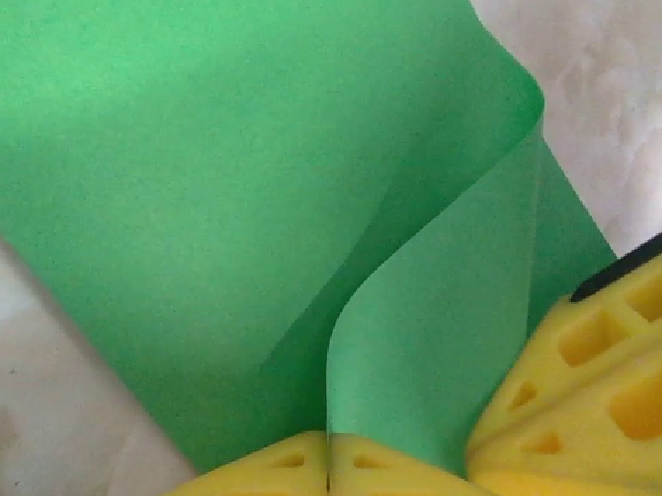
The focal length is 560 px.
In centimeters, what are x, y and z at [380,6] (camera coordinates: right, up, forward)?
(0.9, 4.5, 10.3)

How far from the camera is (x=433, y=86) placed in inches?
4.34

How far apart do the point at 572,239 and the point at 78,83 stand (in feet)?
0.35

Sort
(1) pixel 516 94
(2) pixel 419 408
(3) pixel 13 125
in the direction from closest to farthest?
(3) pixel 13 125
(2) pixel 419 408
(1) pixel 516 94

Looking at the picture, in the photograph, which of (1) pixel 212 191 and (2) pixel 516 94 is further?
(2) pixel 516 94

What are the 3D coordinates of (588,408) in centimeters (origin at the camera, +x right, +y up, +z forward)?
(3.6, -2.2, 7.7)

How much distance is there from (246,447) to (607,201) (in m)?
0.11

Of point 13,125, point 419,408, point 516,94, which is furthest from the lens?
point 516,94

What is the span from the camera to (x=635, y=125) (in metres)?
0.15

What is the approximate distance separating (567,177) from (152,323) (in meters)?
0.10

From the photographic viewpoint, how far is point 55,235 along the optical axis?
0.07 meters

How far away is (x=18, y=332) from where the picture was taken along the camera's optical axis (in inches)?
2.77

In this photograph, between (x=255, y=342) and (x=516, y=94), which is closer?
(x=255, y=342)

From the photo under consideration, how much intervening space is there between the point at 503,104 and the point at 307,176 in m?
0.05

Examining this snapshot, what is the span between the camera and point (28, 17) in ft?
0.23

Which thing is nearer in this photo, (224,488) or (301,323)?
(224,488)

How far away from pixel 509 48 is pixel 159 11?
3.05 inches

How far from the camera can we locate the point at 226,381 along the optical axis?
86mm

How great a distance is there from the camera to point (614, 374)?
7.8cm

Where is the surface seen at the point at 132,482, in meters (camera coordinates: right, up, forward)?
(-0.028, -0.034, 0.078)

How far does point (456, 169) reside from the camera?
0.11 meters

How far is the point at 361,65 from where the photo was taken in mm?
101
